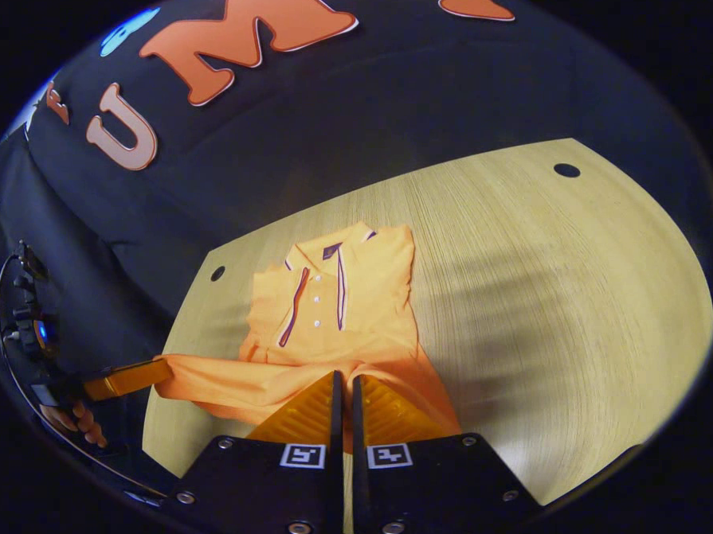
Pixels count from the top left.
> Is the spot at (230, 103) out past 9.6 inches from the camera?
yep
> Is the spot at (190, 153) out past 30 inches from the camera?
nope
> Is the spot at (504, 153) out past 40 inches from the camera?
nope
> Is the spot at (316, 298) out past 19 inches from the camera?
nope
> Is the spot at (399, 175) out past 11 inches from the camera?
yep
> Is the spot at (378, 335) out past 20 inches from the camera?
nope
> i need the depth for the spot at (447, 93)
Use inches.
Its depth is about 13.5 inches.
